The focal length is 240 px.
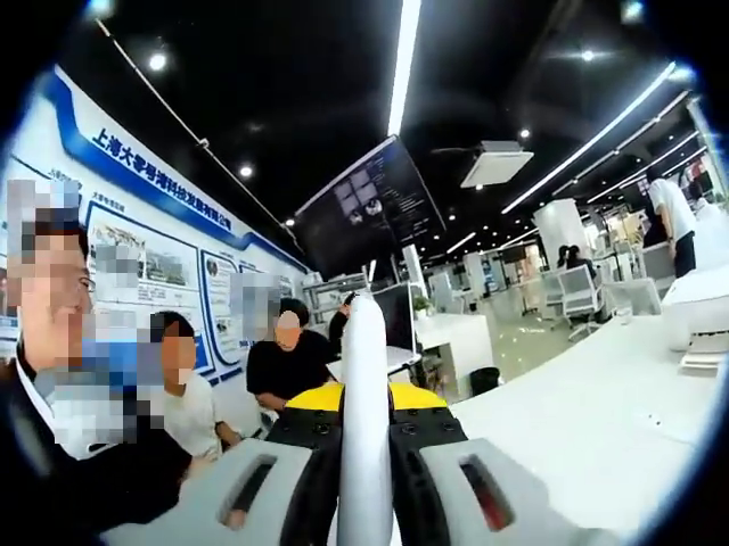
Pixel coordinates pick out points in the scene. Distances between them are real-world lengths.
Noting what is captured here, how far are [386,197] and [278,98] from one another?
1.800 m

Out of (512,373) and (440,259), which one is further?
(440,259)

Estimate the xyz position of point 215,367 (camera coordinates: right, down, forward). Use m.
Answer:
(-1.237, 0.762, 1.608)

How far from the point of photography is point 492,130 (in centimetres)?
232.8

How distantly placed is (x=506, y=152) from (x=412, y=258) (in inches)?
80.77

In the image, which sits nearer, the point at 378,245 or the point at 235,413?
the point at 378,245

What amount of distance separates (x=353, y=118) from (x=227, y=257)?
1.979 m

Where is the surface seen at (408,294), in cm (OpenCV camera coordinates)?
(13.4, 5.5, 73.3)

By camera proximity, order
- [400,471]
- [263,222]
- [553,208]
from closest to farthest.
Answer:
[400,471]
[263,222]
[553,208]

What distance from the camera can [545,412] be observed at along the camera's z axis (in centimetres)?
34.9

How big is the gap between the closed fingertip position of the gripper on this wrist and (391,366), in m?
0.596

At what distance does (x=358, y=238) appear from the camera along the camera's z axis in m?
0.880

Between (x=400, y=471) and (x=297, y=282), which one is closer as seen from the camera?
(x=400, y=471)

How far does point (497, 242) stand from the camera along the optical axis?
195.84 inches

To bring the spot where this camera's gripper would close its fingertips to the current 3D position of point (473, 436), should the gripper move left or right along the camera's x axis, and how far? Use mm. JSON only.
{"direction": "right", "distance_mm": 218}

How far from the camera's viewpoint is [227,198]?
2.386 meters

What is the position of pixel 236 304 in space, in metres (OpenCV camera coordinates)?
(-1.353, 0.295, 2.260)

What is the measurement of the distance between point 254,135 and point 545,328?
15.693 feet

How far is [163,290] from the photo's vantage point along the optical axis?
3.951 feet

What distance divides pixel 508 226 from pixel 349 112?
4.708 metres

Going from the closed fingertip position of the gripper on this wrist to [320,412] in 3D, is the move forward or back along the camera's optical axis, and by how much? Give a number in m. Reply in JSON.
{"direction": "back", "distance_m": 0.045}

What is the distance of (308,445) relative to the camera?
0.200ft

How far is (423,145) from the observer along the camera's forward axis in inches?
102.86

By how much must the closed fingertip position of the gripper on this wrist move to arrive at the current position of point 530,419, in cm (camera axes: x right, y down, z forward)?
(34.4, 25.3, 22.8)

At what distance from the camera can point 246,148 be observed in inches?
83.04

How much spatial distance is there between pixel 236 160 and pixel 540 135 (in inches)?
160.10

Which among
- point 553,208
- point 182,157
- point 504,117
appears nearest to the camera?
point 182,157
